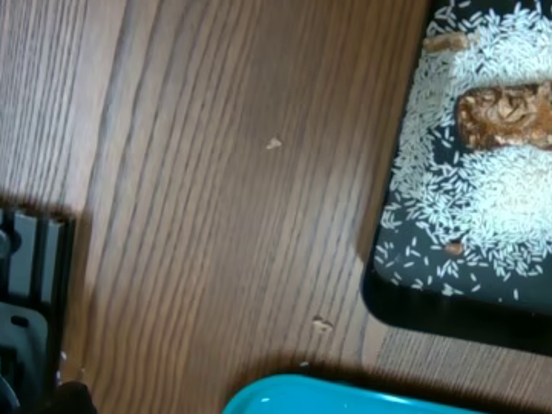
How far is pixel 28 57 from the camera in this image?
301mm

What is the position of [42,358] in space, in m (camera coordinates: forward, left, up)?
(0.317, 0.142, -0.093)

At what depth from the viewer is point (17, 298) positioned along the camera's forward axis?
1.030ft

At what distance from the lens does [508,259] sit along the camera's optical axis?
0.938 feet

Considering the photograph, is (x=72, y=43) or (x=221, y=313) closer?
(x=72, y=43)

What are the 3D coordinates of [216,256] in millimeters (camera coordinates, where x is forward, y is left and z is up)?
(313, 36, -31)

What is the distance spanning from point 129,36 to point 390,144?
0.515 ft

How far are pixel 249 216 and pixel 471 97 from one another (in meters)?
0.144

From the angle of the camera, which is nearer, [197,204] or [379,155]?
[379,155]

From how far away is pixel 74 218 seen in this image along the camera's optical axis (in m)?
0.319

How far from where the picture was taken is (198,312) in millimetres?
323

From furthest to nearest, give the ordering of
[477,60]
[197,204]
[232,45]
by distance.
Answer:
[197,204]
[232,45]
[477,60]

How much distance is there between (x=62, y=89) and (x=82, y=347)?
164mm

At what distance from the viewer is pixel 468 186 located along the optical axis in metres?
0.279

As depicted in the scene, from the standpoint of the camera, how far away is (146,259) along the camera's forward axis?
1.049 feet

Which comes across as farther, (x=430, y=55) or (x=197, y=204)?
(x=197, y=204)

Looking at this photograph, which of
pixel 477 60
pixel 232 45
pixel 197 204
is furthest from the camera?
pixel 197 204

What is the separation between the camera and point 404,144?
0.280m

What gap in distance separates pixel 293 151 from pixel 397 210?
0.070 meters

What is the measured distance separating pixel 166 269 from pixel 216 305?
1.53 inches

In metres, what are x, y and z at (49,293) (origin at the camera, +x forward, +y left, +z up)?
(0.313, 0.135, -0.053)

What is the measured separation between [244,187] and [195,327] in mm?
98

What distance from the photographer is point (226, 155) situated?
298mm
